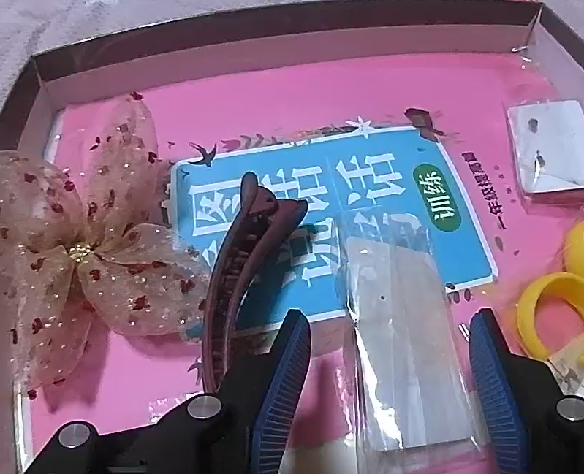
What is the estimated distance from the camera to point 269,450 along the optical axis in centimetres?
7.9

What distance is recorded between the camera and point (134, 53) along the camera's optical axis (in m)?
0.213

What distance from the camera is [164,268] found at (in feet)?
0.484

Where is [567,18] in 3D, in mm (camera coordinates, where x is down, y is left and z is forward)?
(-166, -199, 262)

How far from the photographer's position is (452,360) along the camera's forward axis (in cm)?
13.8

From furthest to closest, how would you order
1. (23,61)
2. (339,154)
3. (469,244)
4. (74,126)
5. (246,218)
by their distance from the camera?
1. (23,61)
2. (74,126)
3. (339,154)
4. (469,244)
5. (246,218)

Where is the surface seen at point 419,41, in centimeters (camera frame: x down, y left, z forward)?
(-11.2, -6.9, 23.1)

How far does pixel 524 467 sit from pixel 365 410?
63mm

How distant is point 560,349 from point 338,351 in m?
0.081

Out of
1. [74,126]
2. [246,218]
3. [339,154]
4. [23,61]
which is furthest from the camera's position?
[23,61]

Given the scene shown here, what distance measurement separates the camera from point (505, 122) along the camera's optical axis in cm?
20.7

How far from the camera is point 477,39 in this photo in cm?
23.3

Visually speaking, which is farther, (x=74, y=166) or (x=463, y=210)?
(x=74, y=166)

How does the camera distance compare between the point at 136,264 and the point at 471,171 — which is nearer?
the point at 136,264

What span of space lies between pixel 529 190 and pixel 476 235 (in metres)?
0.033

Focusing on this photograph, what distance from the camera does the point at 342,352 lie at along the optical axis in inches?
5.87

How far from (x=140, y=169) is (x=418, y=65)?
0.161 meters

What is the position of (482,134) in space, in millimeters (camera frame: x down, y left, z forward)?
(-51, -92, 202)

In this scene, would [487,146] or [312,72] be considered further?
[312,72]

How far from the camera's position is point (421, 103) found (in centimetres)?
21.4

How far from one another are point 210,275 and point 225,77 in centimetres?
12.6

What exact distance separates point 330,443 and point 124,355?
7.8cm

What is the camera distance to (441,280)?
0.519 feet
